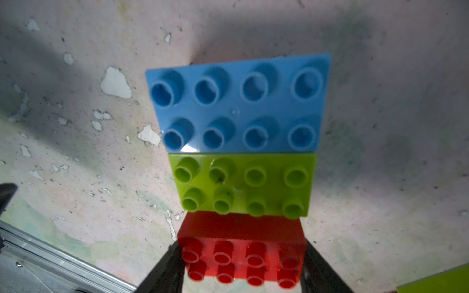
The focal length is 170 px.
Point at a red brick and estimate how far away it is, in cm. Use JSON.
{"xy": [242, 256], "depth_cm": 8.2}
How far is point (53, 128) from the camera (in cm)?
13.2
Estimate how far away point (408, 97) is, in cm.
8.3
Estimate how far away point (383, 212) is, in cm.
11.3
